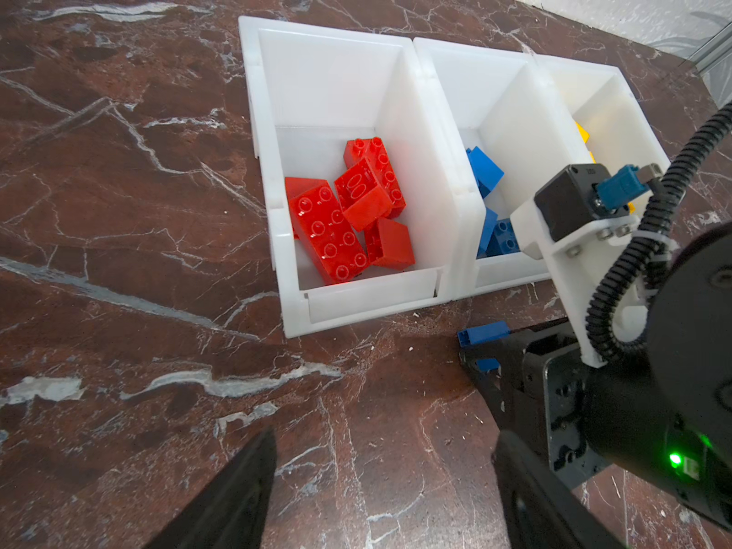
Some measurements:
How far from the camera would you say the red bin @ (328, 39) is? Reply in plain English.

The camera is separated from the red bin @ (328, 39) by 8.2 inches.

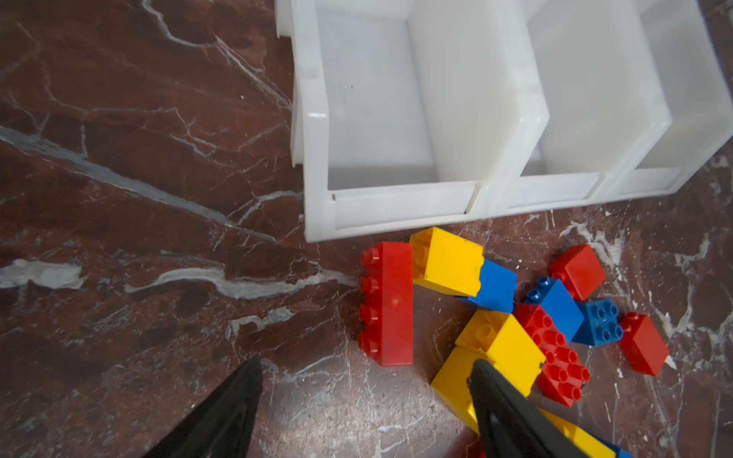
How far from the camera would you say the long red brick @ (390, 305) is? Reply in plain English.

The camera is separated from the long red brick @ (390, 305) by 5.7 inches.

